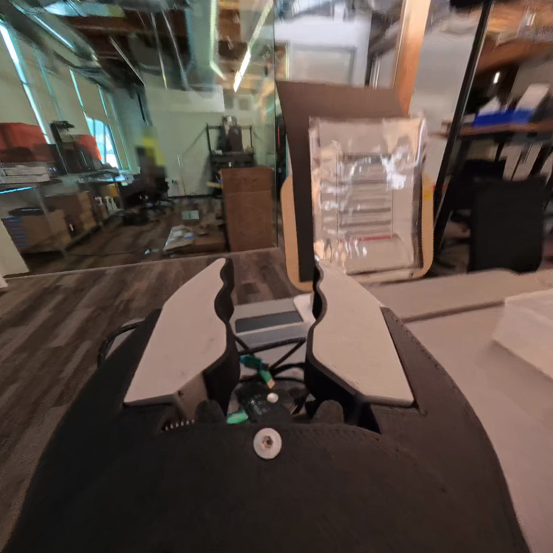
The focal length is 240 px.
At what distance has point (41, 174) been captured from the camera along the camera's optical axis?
247.3 centimetres

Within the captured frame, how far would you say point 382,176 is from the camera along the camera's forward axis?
486 mm

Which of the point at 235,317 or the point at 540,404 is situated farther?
the point at 235,317

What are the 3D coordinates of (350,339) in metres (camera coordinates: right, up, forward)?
(0.024, -0.021, 0.078)

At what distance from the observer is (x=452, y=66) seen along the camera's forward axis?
13.519 feet

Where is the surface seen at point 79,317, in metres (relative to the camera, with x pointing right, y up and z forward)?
(-1.524, -0.317, 1.827)

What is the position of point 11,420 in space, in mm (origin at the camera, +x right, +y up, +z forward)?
(-1241, -676, 1098)

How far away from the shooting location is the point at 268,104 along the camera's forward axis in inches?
170.86

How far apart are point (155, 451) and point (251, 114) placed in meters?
5.869

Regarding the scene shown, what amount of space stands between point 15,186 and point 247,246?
2.385 m

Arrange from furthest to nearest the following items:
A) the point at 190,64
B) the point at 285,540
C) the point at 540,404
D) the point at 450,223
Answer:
the point at 190,64, the point at 450,223, the point at 540,404, the point at 285,540

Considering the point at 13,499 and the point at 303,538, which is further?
the point at 13,499

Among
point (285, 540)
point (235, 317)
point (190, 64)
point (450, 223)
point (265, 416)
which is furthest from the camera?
point (190, 64)

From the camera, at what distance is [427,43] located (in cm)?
391.5

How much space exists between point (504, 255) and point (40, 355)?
2.540 metres

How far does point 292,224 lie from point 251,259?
2341mm

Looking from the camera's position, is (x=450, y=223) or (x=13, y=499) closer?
(x=13, y=499)

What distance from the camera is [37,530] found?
4.1cm

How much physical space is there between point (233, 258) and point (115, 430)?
277.5 centimetres

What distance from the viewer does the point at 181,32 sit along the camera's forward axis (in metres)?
3.882

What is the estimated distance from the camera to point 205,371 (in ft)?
0.223

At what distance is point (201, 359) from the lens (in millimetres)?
72

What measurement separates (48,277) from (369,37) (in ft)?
16.530
